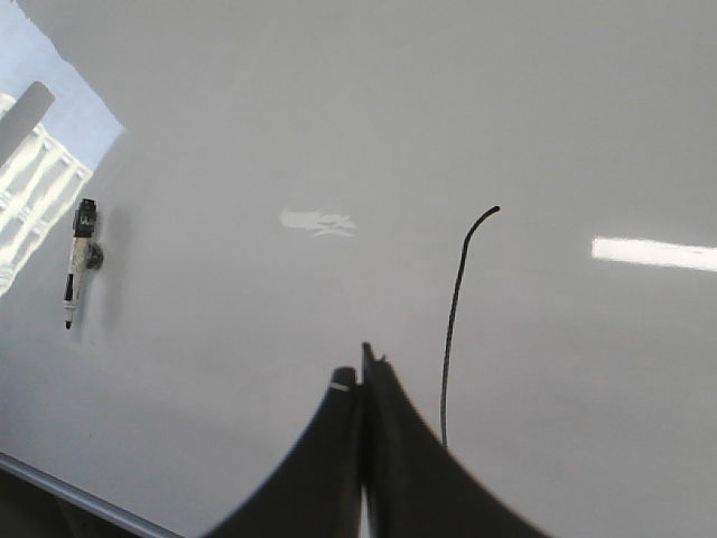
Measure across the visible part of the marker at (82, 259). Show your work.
Real span ≈ 11.6 cm
Endpoints: (77, 307), (90, 199)
Span in pixels = √((90 - 77)² + (307 - 199)²) = 109 px
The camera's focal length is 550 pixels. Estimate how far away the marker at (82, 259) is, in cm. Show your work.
Depth = focal length · real span / span in pixels = 550 · 11.6 / 109 = 58.5 cm
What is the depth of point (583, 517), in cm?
38.6
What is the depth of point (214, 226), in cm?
54.3
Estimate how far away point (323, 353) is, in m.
0.482
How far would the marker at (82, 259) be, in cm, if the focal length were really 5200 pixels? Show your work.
Depth = focal length · real span / span in pixels = 5200 · 11.6 / 109 = 553.4 cm
